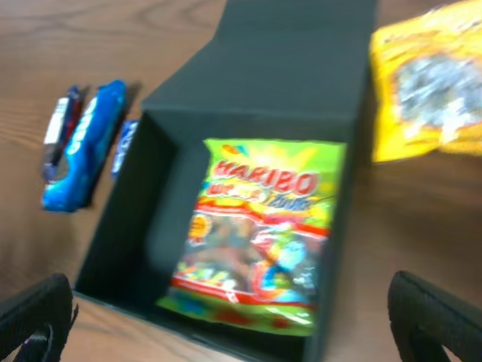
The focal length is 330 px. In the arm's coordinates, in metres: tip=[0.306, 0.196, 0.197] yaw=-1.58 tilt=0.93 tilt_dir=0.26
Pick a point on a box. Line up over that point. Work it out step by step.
Box: at (271, 83)
Spot straight below the gripper: (303, 323)
Offset right in the image ≈ -0.006 m
Offset up in the image ≈ 0.205 m
Image right, in the arm's axes = (cos(yaw), sin(yaw)) = (cos(-1.58), sin(-1.58)) = (-0.009, -1.000)
Image up, in the arm's axes = (-sin(yaw), cos(yaw)) = (1.000, -0.009)
Move = offset right × image right + offset up × image up = -0.006 × (-0.009, -1.000) + 0.205 × (1.000, -0.009) = (0.205, 0.004) m
New position = tip + move = (0.306, 0.196) + (0.205, 0.004) = (0.511, 0.200) m
Distance to move = √(0.205² + 0.004²) = 0.205 m
Lined up to begin with (within 0.02 m)? 0.205 ≥ 0.02, so no
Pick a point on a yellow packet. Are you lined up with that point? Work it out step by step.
Yellow packet: at (452, 111)
Spot straight below the gripper: (303, 323)
Offset right in the image ≈ 0.139 m
Offset up in the image ≈ 0.162 m
Image right, in the arm's axes = (cos(yaw), sin(yaw)) = (cos(-1.58), sin(-1.58)) = (-0.009, -1.000)
Image up, in the arm's axes = (-sin(yaw), cos(yaw)) = (1.000, -0.009)
Move = offset right × image right + offset up × image up = 0.139 × (-0.009, -1.000) + 0.162 × (1.000, -0.009) = (0.161, -0.140) m
New position = tip + move = (0.306, 0.196) + (0.161, -0.140) = (0.467, 0.056) m
Distance to move = √(0.161² + (-0.140)²) = 0.213 m
Lined up (within 0.02 m)? 0.213 ≥ 0.02, so no
